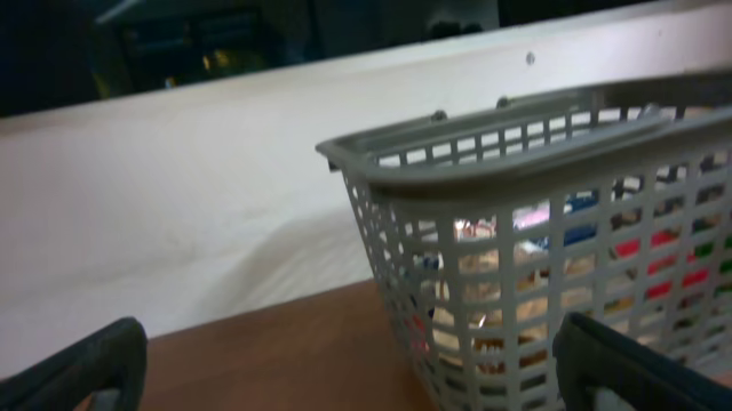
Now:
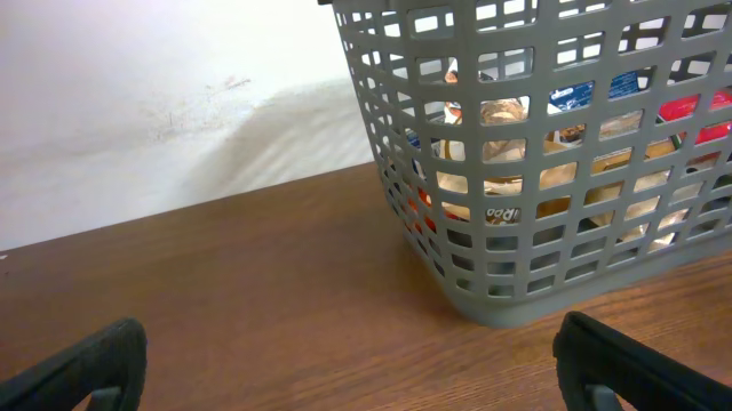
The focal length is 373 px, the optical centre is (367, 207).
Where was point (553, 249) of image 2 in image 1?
[538, 394]
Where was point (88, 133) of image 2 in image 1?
[118, 259]
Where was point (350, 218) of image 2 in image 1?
[356, 340]
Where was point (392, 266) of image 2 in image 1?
[397, 394]
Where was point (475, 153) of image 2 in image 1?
[461, 322]
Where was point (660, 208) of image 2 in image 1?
hidden
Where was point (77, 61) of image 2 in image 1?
[118, 200]
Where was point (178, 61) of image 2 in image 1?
[205, 197]
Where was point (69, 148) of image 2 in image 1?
[98, 274]
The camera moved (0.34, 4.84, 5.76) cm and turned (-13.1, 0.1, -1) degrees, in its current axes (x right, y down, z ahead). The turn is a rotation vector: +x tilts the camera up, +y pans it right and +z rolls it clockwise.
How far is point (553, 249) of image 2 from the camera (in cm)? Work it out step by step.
Same point in image 1: (538, 394)
Lens distortion: small
Without the rotation = (538, 394) rotated by (13.1, -0.1, 1) degrees = (521, 299)
Shift in y = 299 - 249 = 50 px
Pixels from centre = 299 - 207 = 92 px
Depth = (focal length · move down - pixels from centre · move ahead) / shift = (373 · 4.84 - 92 · 5.76) / 50 = (1805.32 - 529.92) / 50 = 1275.4 / 50 = 25.5 cm
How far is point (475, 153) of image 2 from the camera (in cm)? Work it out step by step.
Same point in image 1: (461, 322)
Lens distortion: small
Without the rotation = (461, 322) rotated by (13.1, -0.1, 1) degrees = (455, 235)
Shift in y = 235 - 153 = 82 px
Pixels from centre = 235 - 207 = 28 px
Depth = (focal length · move down - pixels from centre · move ahead) / shift = (373 · 4.84 - 28 · 5.76) / 82 = (1805.32 - 161.28) / 82 = 1644.04 / 82 = 20.0 cm
